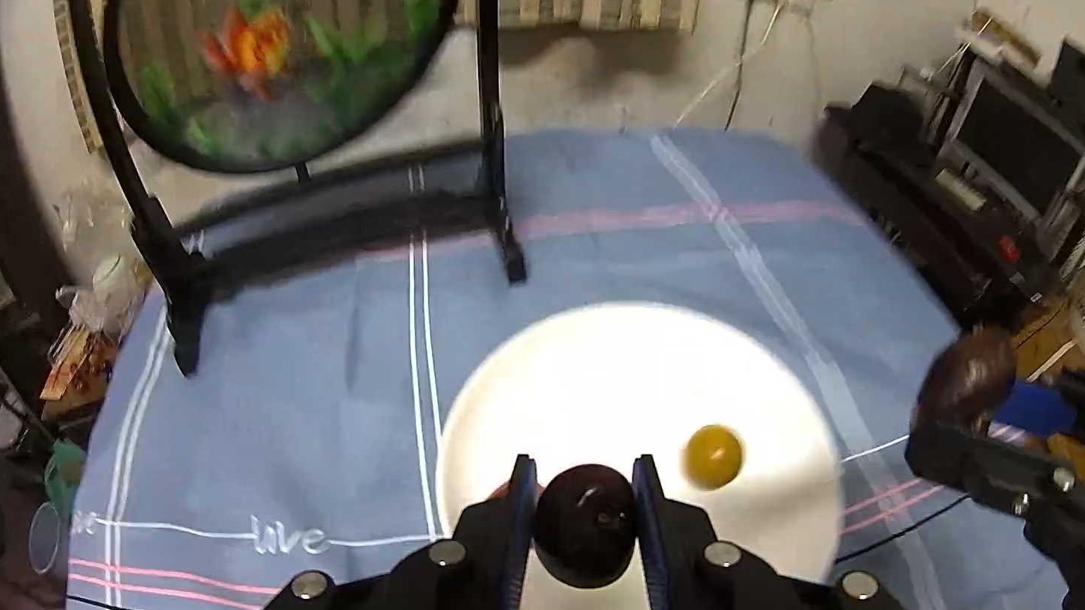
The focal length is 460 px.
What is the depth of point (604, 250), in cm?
42.3
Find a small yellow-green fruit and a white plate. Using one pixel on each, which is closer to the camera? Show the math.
Small yellow-green fruit: pixel (713, 455), depth ≈ 26.7 cm
White plate: pixel (635, 369), depth ≈ 33.5 cm
Comparison: 26.7 < 33.5
Closer: small yellow-green fruit
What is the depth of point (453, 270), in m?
0.410
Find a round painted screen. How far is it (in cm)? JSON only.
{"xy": [284, 18], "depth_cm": 21.3}
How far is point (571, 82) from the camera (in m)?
0.933
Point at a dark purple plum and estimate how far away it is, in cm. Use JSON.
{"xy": [586, 526], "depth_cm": 10.7}
